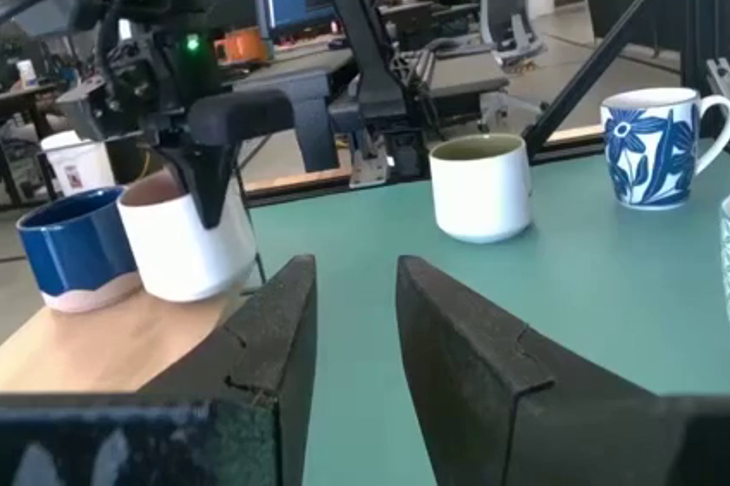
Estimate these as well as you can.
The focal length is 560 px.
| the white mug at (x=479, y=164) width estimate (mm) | 94 |
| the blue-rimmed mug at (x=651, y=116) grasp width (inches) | 4.7 |
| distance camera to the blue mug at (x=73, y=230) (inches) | 18.9 |
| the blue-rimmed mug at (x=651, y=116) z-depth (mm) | 511 |
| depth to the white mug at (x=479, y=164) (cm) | 53.8 |
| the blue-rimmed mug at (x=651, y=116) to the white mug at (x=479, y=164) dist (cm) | 16.0 |
